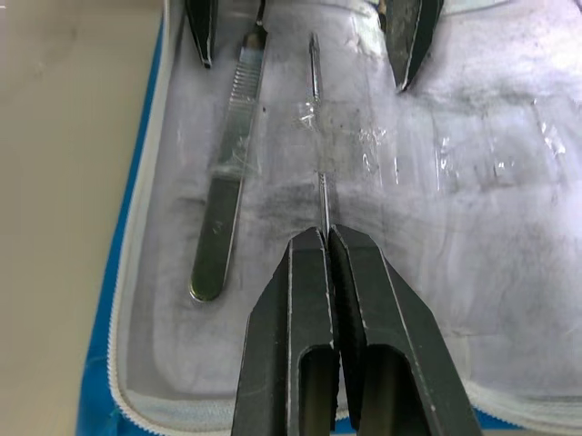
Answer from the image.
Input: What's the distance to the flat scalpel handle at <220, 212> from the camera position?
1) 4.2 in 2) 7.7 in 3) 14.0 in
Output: 1
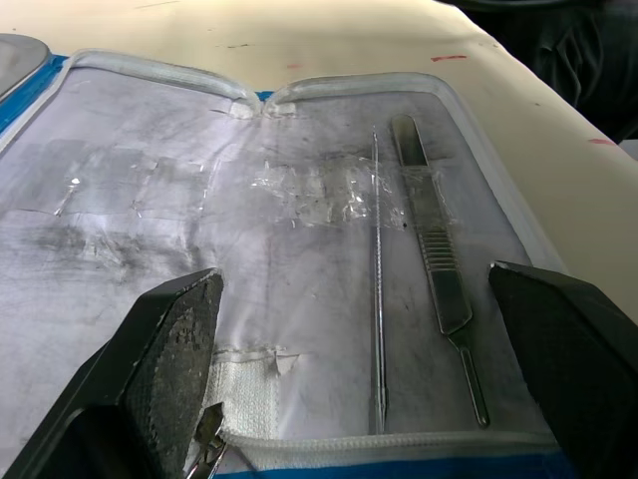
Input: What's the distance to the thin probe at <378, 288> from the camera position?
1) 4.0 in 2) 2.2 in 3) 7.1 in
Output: 1
